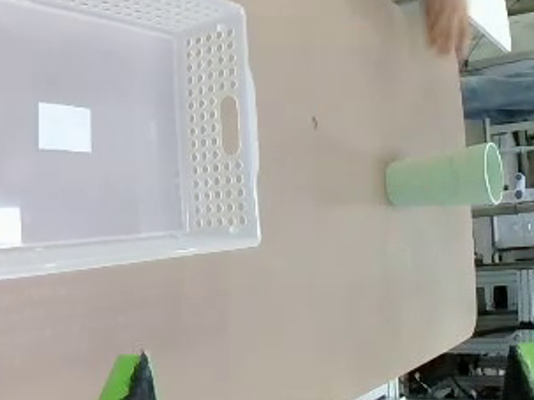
Question: In physical terms, which is narrower: the mint cup or the white sticker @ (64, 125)?
Answer: the white sticker

Question: Could you check if the mint cup is to the left or right of the white sticker in this image?
Answer: right

Question: Does moving the white sticker to where the mint cup is mean moving it farther from the camera or closer to the camera?
Answer: farther

